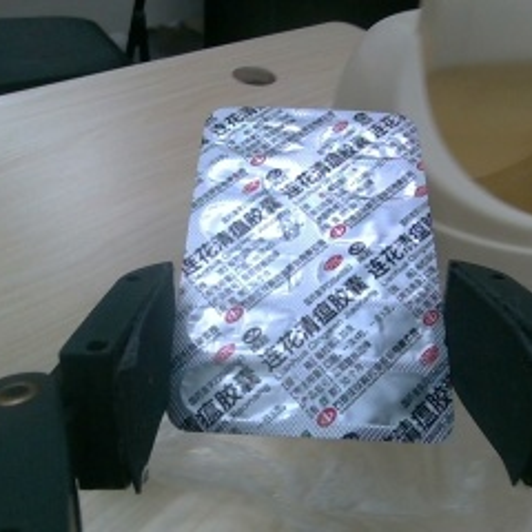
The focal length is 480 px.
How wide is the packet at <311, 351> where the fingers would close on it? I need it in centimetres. 5.2 cm
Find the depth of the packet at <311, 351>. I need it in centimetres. 9.3 cm
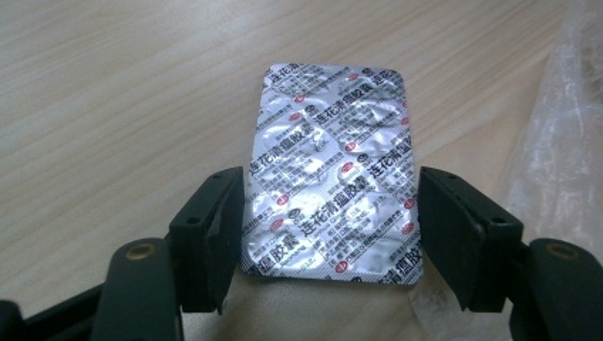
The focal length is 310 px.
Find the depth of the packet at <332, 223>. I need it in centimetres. 8.8 cm
